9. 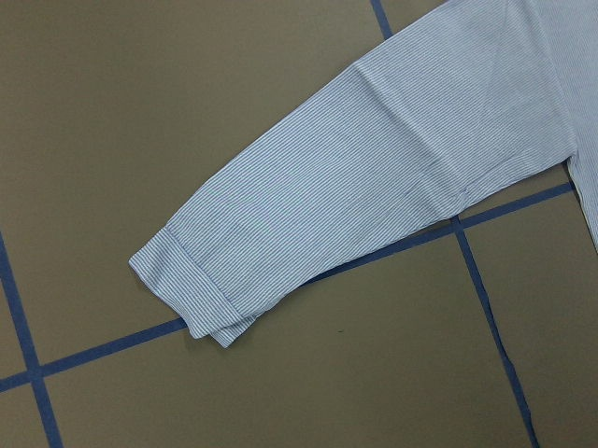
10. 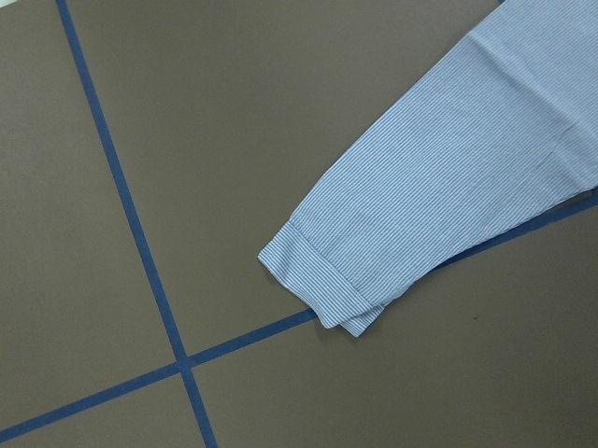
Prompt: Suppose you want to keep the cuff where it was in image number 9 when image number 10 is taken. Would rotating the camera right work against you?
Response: No.

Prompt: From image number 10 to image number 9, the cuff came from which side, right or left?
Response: Right.

